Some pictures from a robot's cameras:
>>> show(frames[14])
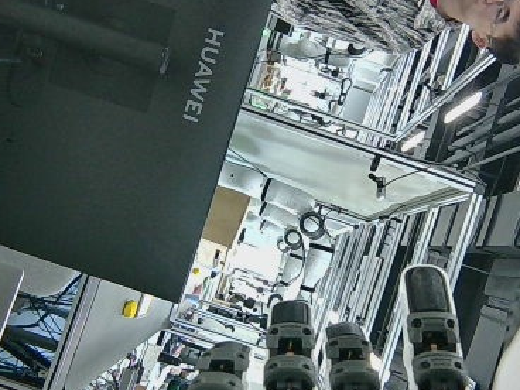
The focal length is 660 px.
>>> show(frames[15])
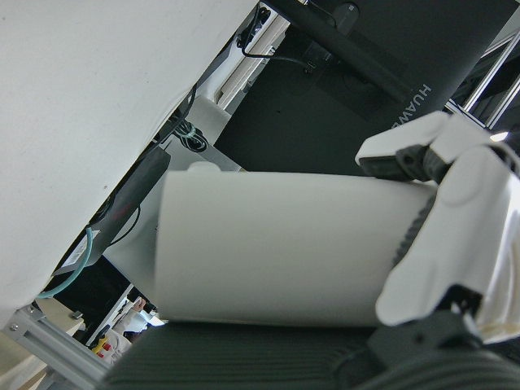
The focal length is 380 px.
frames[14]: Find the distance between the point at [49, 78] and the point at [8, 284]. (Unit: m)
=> roughly 0.279 metres
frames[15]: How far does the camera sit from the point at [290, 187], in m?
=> Roughly 0.111 metres.
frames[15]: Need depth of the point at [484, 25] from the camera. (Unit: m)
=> Roughly 0.669 metres.
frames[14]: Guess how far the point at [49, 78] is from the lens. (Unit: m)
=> I'd estimate 0.774 metres.
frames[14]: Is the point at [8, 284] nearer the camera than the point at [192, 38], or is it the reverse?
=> It looks like the point at [192, 38] is nearer.
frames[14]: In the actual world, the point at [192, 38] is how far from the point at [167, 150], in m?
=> It comes to 0.129 metres.
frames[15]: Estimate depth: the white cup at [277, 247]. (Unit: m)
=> 0.100 metres from the camera.
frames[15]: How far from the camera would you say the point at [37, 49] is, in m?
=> 0.215 metres.
